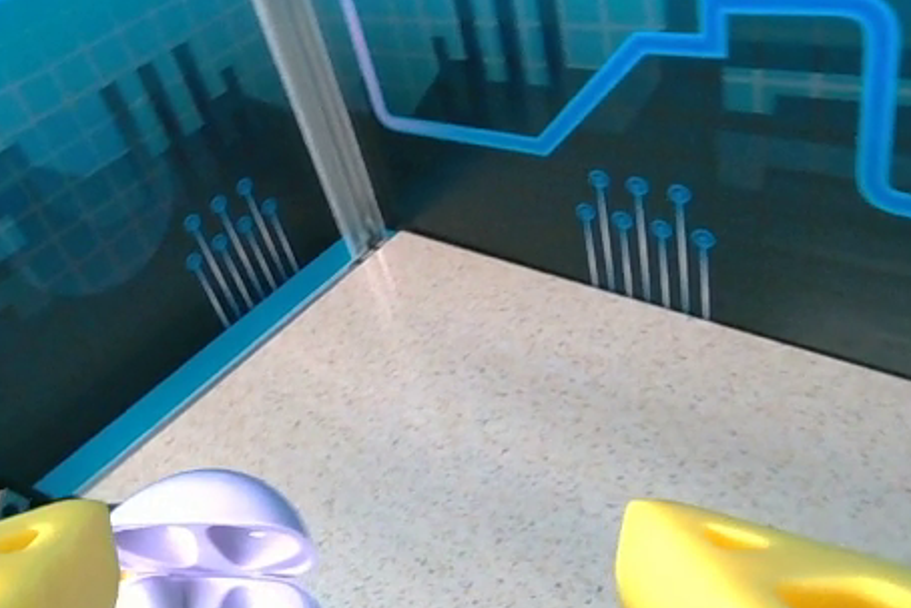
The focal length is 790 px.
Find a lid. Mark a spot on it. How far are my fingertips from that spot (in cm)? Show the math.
Where the fingertips would meet: pixel (365, 540), depth ≈ 9.3 cm
Lid: pixel (205, 520), depth ≈ 15.8 cm
Ahead = object depth − fingertip depth = 15.8 − 9.3 = 6.5 cm
Right of the fingertips ≈ -3.1 cm
Down from the fingertips ≈ 2.0 cm
Straight-line distance = √(ahead² + right² + down²) = √(6.5² + (-3.1)² + 2.0²) = 7.5 cm
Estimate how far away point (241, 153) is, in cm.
85.9
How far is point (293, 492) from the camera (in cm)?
66.3
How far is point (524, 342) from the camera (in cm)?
72.7
